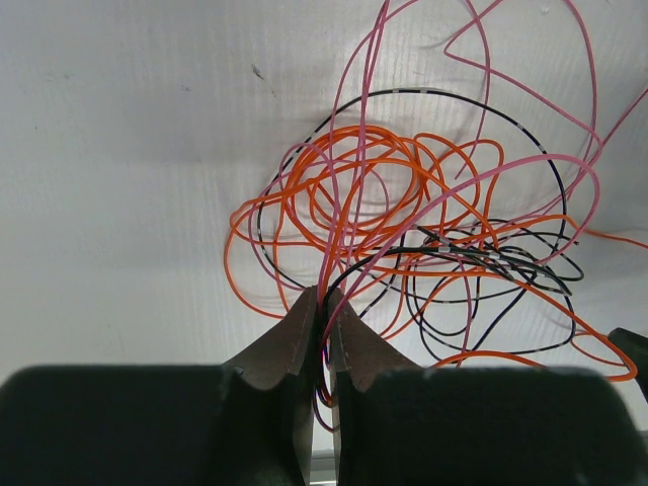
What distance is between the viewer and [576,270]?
24.1 centimetres

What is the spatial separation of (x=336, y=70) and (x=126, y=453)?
7.10 inches

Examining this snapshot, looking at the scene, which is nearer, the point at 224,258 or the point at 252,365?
the point at 252,365

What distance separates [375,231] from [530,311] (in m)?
0.13

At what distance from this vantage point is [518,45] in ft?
0.59

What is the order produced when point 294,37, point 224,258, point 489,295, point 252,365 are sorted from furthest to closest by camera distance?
point 489,295 → point 224,258 → point 294,37 → point 252,365

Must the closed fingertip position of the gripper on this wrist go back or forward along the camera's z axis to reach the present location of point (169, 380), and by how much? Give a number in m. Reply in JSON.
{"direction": "back", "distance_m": 0.116}

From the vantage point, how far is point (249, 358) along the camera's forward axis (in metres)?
0.08

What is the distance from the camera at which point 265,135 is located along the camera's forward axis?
0.19 meters

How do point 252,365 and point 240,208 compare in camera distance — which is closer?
point 252,365

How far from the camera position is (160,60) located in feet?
0.57

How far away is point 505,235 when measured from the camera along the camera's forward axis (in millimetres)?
226

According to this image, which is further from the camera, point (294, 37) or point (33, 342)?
point (33, 342)

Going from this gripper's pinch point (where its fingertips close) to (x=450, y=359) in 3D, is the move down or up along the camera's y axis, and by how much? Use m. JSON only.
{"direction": "down", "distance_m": 0.054}

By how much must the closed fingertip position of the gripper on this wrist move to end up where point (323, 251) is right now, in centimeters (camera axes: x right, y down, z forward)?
(0.7, -1.7, 7.1)

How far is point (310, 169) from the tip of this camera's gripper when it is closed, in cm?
7.6

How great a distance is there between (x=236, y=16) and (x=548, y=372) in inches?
7.13

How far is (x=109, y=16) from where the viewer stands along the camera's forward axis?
0.16 meters

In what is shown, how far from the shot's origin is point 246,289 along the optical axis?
0.23 metres

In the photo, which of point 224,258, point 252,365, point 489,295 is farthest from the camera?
point 489,295

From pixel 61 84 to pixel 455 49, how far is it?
0.581 ft

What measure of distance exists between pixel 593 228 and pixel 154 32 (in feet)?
0.83

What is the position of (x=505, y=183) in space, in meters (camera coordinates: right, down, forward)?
(0.105, -0.037, 0.211)

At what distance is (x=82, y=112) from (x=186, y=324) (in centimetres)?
12.7

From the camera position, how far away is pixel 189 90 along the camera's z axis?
0.589 feet

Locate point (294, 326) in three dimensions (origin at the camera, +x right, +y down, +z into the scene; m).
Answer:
(-0.005, 0.019, 0.102)

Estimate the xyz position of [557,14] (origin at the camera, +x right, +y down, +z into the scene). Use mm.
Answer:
(112, -107, 174)
